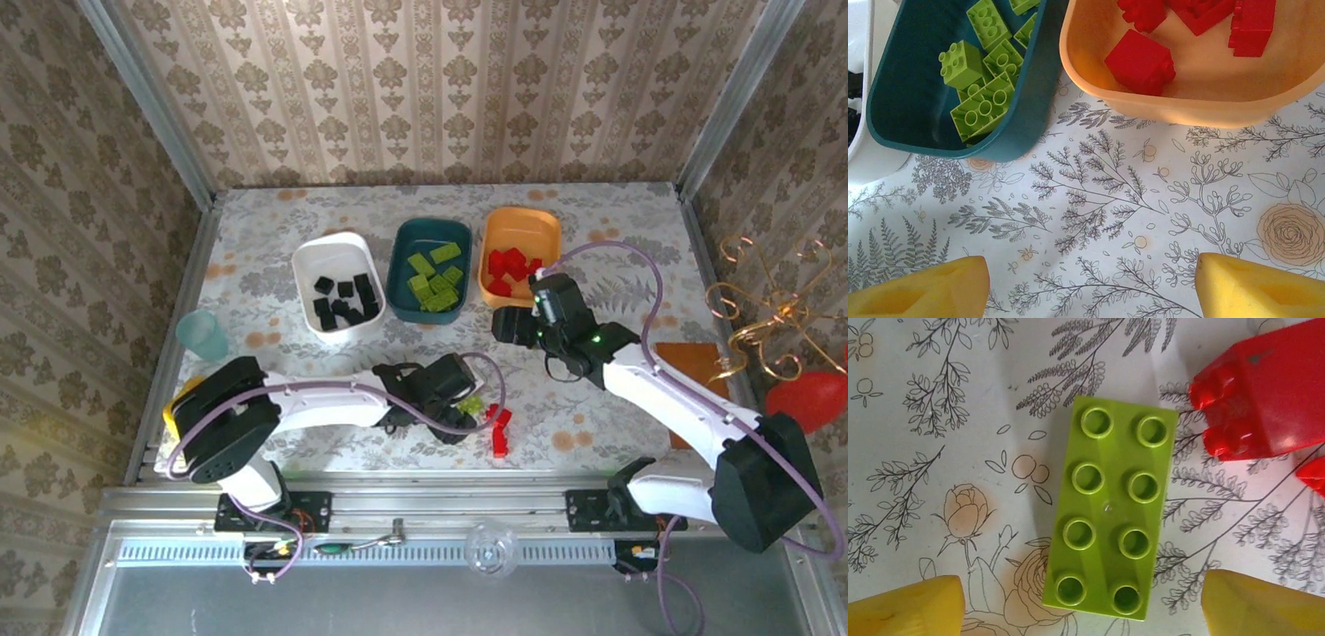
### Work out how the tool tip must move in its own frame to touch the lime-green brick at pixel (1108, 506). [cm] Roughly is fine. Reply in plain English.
Move the gripper 1 cm to the right, 2 cm up and 1 cm forward.

